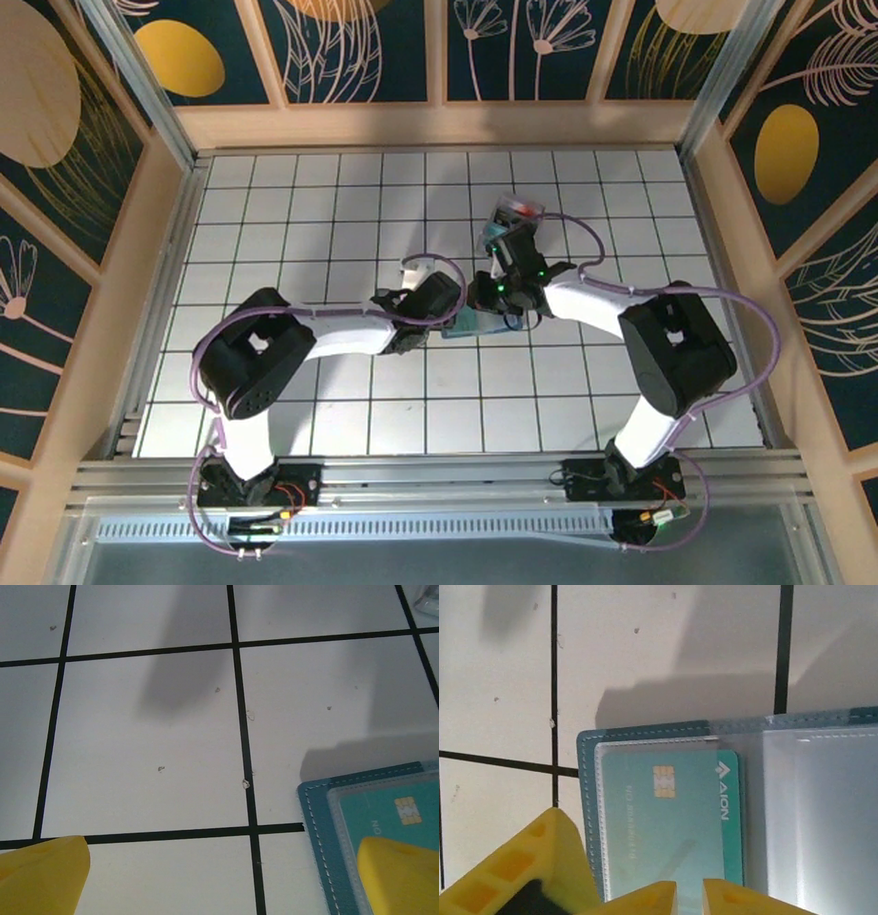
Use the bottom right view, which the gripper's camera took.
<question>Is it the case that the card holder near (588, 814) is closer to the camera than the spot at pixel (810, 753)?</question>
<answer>No</answer>
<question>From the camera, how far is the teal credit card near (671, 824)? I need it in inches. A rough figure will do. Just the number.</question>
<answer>5</answer>
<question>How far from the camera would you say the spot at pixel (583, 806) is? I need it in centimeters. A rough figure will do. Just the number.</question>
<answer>16</answer>
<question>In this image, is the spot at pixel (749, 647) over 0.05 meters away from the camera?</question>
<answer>Yes</answer>
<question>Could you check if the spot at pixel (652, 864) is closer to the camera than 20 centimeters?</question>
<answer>Yes</answer>
